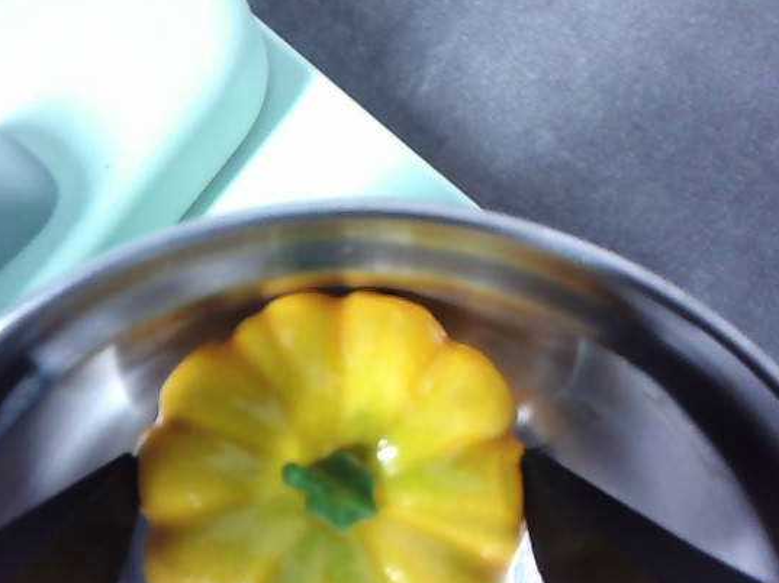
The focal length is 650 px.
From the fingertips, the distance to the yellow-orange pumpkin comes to twenty-two millimetres.
